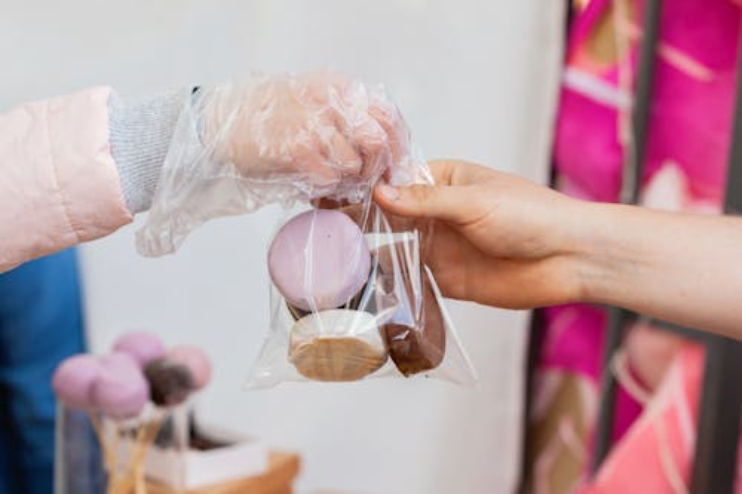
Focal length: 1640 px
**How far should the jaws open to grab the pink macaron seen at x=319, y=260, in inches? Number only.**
2.3

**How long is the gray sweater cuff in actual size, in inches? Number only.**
2.8

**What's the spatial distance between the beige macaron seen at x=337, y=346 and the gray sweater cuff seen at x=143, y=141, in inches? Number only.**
6.9

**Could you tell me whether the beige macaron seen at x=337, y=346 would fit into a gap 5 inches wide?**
Yes.

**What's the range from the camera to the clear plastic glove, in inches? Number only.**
37.4

